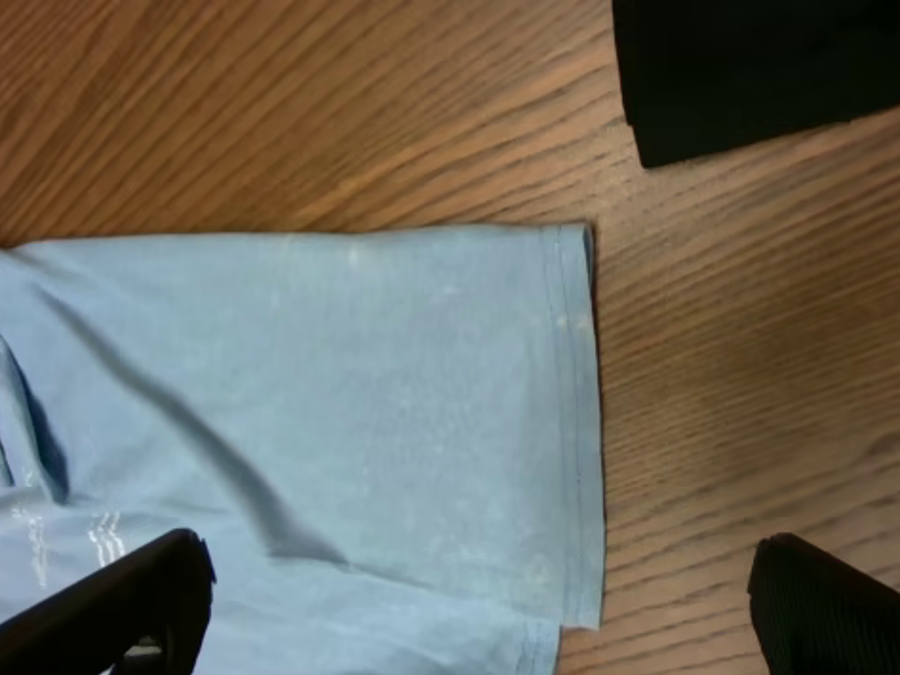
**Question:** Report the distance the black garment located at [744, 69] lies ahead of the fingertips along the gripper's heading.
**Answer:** The black garment located at [744, 69]: 5.5 in.

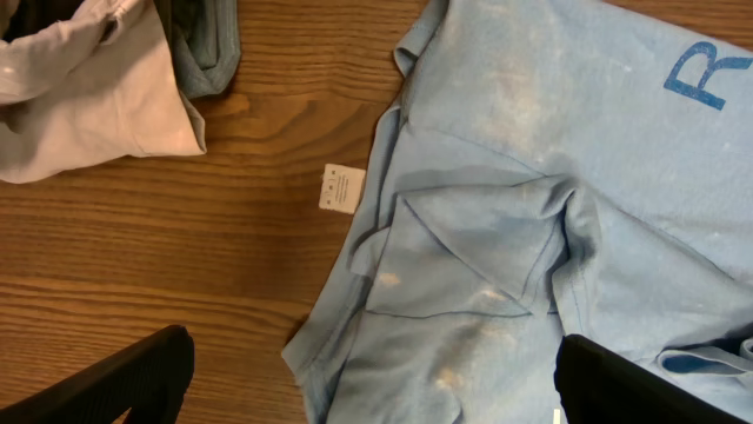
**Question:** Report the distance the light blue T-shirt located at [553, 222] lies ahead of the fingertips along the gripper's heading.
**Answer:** The light blue T-shirt located at [553, 222]: 4.3 in.

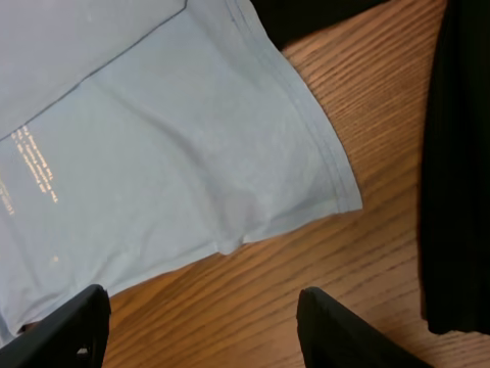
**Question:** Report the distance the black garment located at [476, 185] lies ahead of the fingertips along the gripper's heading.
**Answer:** The black garment located at [476, 185]: 4.3 in.

